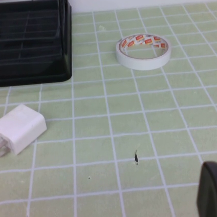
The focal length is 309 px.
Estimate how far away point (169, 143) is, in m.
0.39
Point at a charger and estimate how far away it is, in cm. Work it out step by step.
Location: (17, 129)
Endpoints: (5, 114), (27, 145)
Size in the image = sqrt((27 - 5)^2 + (145 - 114)^2) = 38 px
True size: about 4.9 cm
Depth = focal length * true size / size in the image = 309 * 4.9 / 38 = 39.8 cm
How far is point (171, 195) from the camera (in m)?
0.33
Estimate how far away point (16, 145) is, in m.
0.37
